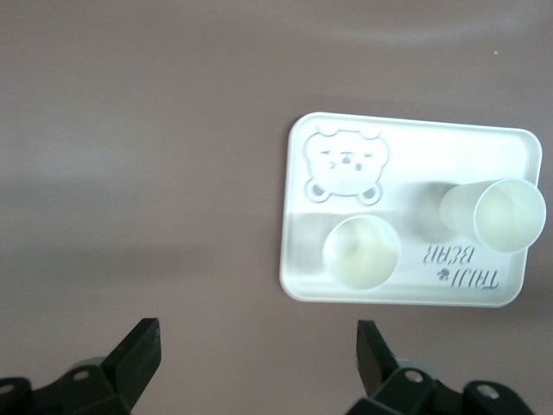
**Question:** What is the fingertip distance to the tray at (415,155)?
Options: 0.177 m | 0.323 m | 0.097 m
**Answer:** 0.323 m

